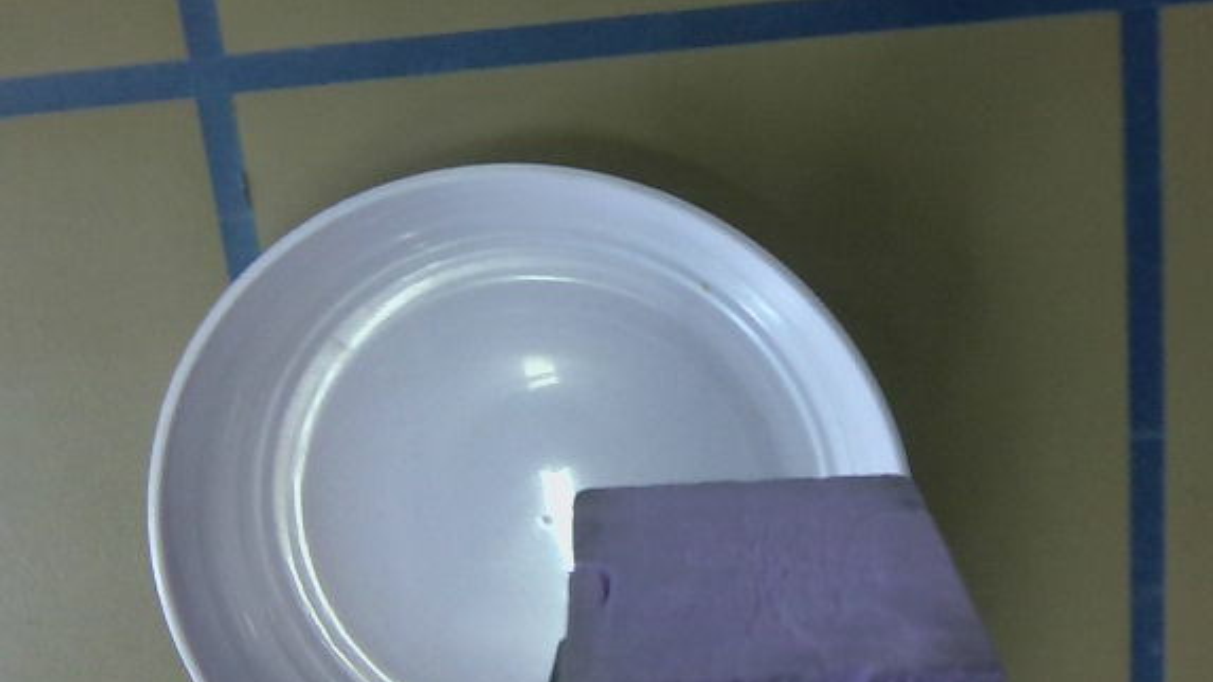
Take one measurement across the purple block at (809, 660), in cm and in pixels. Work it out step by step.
Actual size ~ 5.3 cm
Edges: (559, 660), (996, 660)
Apparent size = 996 - 559 = 437 px
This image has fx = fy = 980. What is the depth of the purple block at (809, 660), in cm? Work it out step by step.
Distance = focal length * actual size / apparent size = 980 * 5.3 / 437 = 11.9 cm
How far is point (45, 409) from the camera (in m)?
0.276
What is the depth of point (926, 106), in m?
0.252
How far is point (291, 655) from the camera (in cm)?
27.5
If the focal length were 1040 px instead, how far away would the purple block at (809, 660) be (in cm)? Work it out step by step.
Distance = focal length * actual size / apparent size = 1040 * 5.3 / 437 = 12.6 cm
